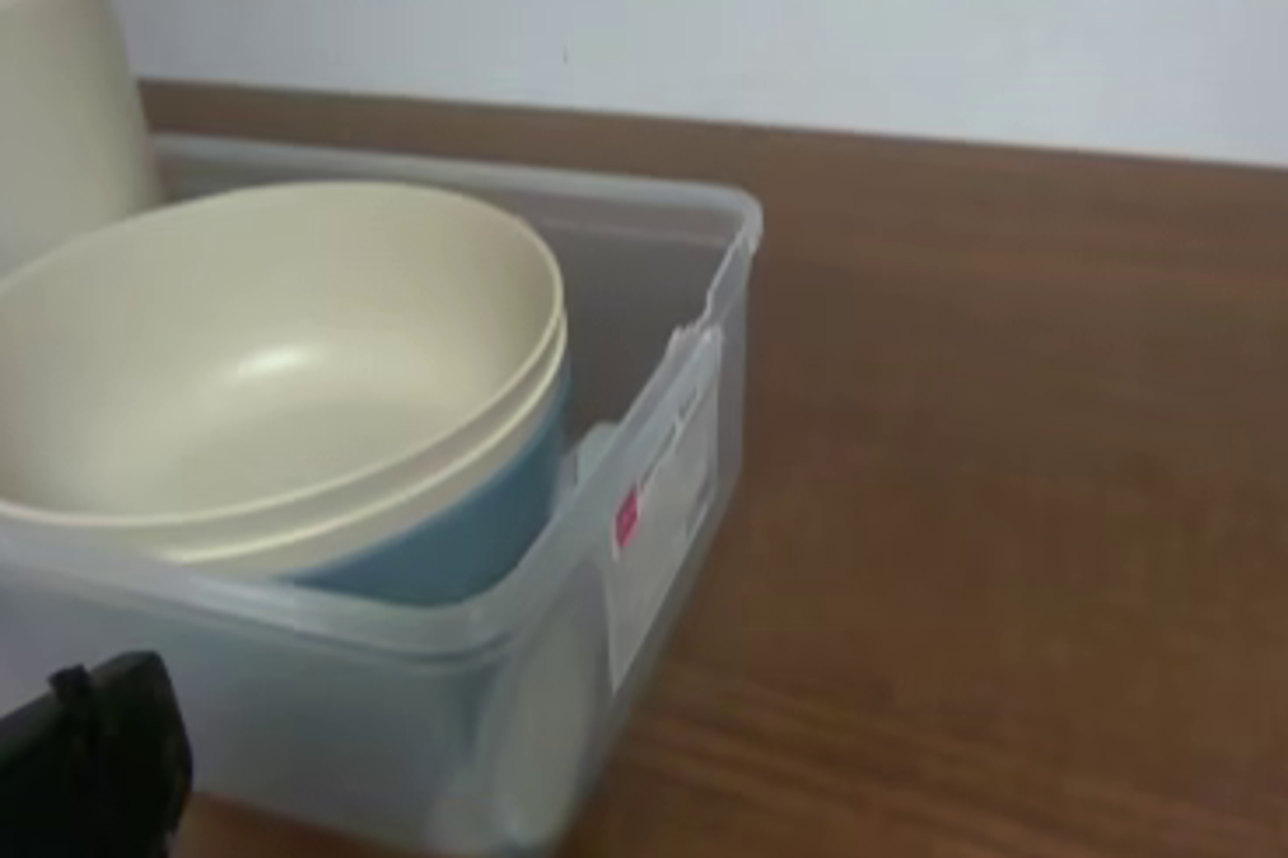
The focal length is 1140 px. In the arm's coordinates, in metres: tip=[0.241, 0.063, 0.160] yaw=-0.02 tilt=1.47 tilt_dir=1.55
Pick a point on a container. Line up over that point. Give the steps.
Container: pixel (411, 726)
Where the gripper would land: below the picture
Gap right in the picture ≈ -0.071 m
Gap up in the picture ≈ 0.090 m
Picture right, in the arm's axes = (cos(yaw), sin(yaw)) = (cos(-0.02), sin(-0.02)) = (1.000, -0.020)
Picture up, in the arm's axes = (-sin(yaw), cos(yaw)) = (0.020, 1.000)
Move = gap right * picture right + gap up * picture up = -0.071 * (1.000, -0.020) + 0.090 * (0.020, 1.000) = (-0.069, 0.091) m
New position = tip + move = (0.241, 0.063) + (-0.069, 0.091) = (0.172, 0.154) m
Length of the move = sqrt((-0.069)^2 + 0.091^2) = 0.114 m
Already lined up (within 0.02 m)? 0.114 >= 0.02, so no
